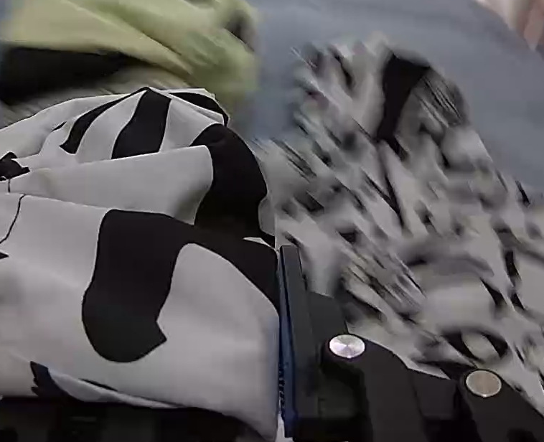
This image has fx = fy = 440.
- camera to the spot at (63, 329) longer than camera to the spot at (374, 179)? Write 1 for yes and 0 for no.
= 0
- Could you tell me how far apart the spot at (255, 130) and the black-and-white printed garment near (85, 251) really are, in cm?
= 44.7
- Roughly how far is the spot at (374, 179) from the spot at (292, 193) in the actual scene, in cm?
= 9.9
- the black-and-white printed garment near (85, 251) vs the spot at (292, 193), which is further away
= spot at (292, 193)
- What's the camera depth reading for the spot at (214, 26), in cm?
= 39.0
